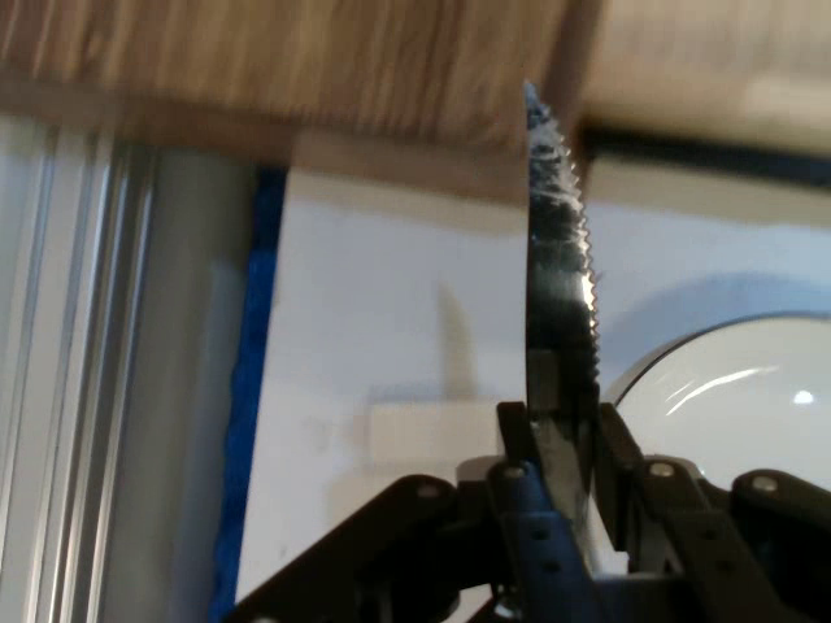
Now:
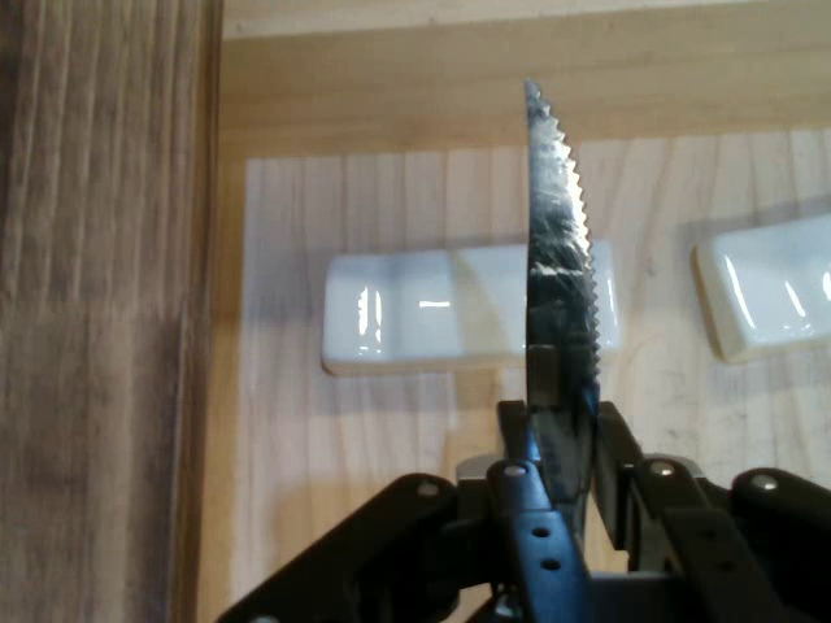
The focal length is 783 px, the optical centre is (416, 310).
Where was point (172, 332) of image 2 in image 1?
out of view
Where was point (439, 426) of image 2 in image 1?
out of view
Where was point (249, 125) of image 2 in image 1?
out of view
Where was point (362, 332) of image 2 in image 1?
out of view
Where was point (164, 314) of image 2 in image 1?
out of view
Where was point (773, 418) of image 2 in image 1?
out of view
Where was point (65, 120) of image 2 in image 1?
out of view
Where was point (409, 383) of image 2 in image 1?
out of view
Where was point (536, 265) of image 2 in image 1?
moved
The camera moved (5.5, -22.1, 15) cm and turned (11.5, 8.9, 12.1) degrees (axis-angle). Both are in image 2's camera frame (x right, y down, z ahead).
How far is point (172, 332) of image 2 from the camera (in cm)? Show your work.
Match in image 1: out of view, so can't triangulate
Depth by eye: about 19.4 cm
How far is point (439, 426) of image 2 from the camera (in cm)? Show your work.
Match in image 1: out of view, so can't triangulate
Depth by eye: about 28.9 cm
